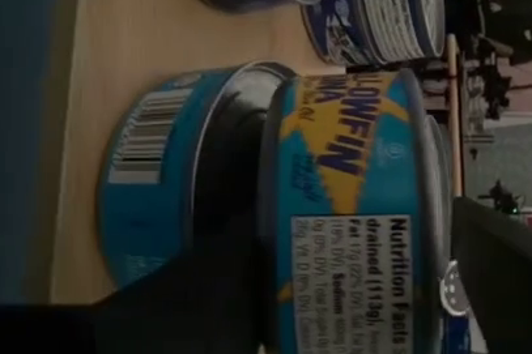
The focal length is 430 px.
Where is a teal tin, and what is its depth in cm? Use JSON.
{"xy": [352, 233], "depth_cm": 8.4}
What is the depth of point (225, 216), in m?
0.111
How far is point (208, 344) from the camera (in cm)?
6.1
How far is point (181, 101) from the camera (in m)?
0.115
